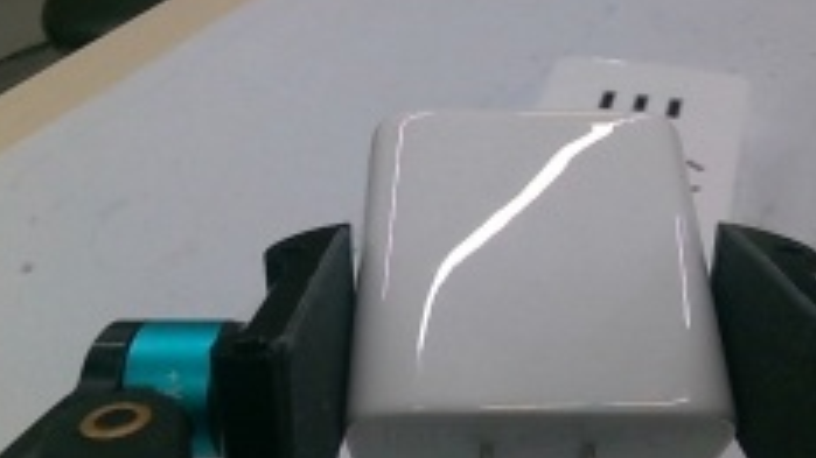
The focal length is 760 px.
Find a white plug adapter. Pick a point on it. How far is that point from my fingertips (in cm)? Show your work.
Where the fingertips would meet: pixel (534, 289), depth ≈ 11.2 cm
White plug adapter: pixel (541, 354), depth ≈ 8.1 cm
Ahead = object depth - fingertip depth = 8.1 - 11.2 = -3.1 cm
Right of the fingertips ≈ -0.2 cm
Down from the fingertips ≈ 0.6 cm
Total distance = √(ahead² + right² + down²) = √((-3.1)² + (-0.2)² + 0.6²) = 3.2 cm
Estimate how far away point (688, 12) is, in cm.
41.3
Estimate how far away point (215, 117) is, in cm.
39.9
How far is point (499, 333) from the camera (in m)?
0.083
